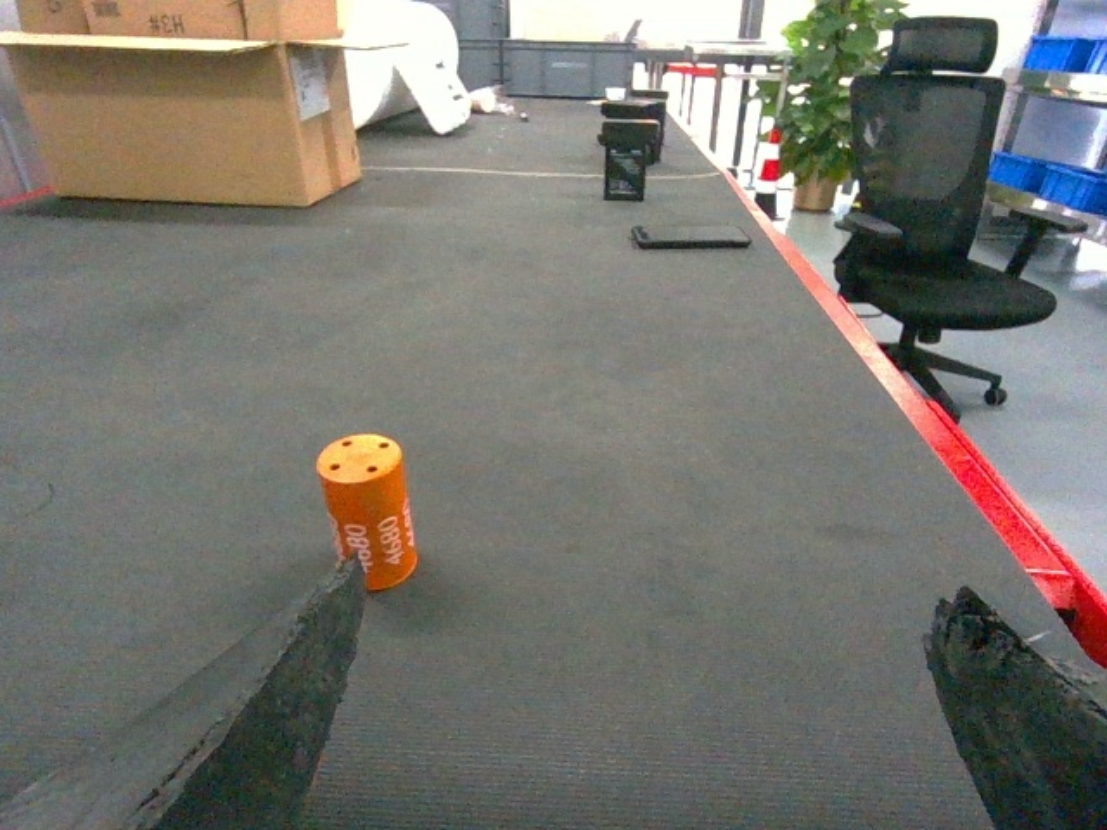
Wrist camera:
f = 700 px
How wide does the hand have to open to take the orange cap (centimeters)? Leave out the unit. Answer: 4.0
The orange cap is how far from the camera (centimeters)? Leave out the unit. Answer: 37.0
What length does the orange cap have (centimeters)? Leave out the unit. Answer: 9.1
